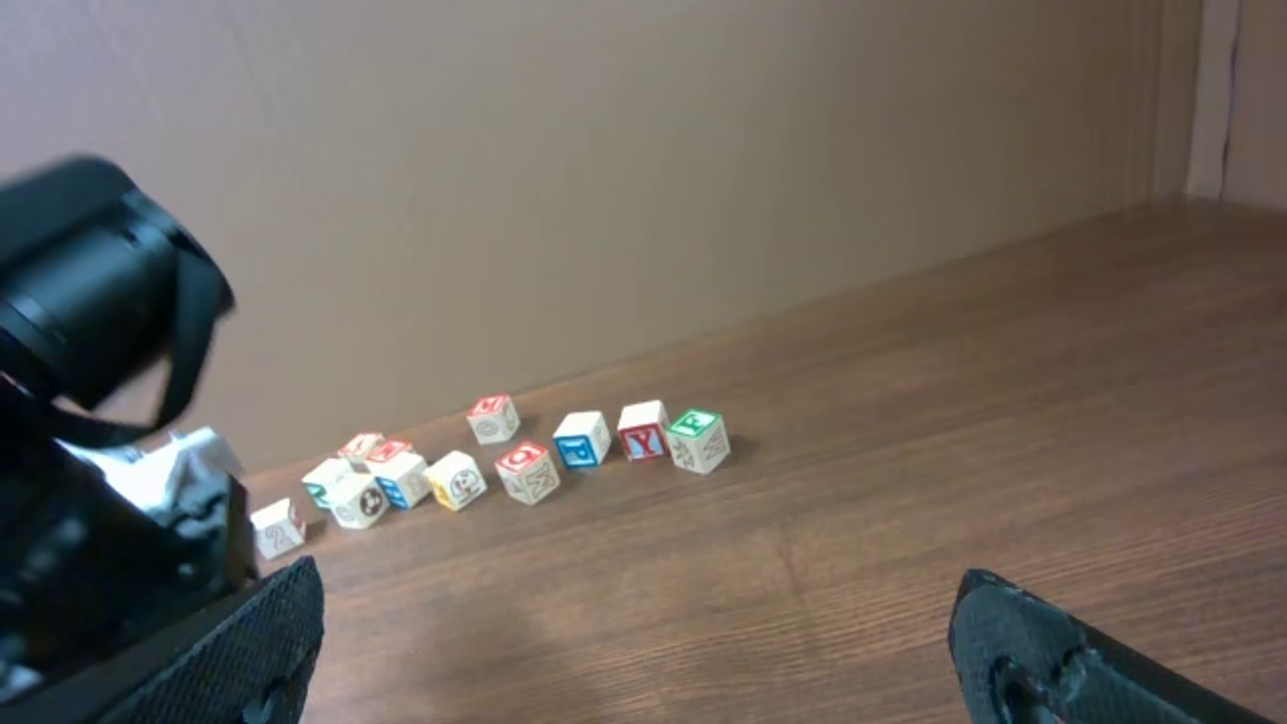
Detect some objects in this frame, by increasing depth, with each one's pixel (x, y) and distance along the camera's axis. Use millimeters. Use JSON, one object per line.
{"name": "letter cube block", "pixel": [698, 441], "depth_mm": 426}
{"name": "letter cube block", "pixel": [527, 473], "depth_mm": 455}
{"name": "letter cube block", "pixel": [642, 425], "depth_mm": 462}
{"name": "letter cube block", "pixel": [584, 439], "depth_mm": 475}
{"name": "letter cube block", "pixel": [455, 479], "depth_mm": 480}
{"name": "letter cube block", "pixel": [358, 501], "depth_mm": 496}
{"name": "letter cube block", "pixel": [397, 467], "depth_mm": 509}
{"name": "letter cube block", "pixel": [324, 477], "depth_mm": 534}
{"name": "letter cube block", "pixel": [493, 419], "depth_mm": 552}
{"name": "letter cube block", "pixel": [356, 451], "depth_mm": 562}

